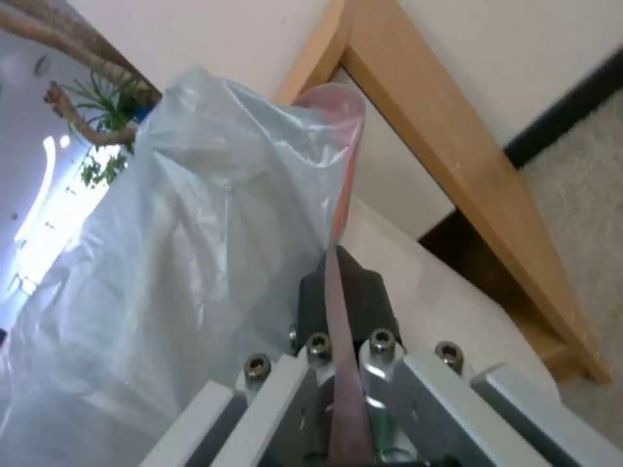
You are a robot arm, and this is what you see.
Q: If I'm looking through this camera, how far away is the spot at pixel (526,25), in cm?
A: 54 centimeters
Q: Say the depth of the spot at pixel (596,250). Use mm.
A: 454 millimeters
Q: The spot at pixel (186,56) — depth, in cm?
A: 65 centimeters
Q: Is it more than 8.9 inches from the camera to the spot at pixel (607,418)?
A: yes
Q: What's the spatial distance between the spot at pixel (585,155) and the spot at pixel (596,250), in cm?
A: 16 centimeters
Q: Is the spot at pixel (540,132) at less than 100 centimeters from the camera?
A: yes
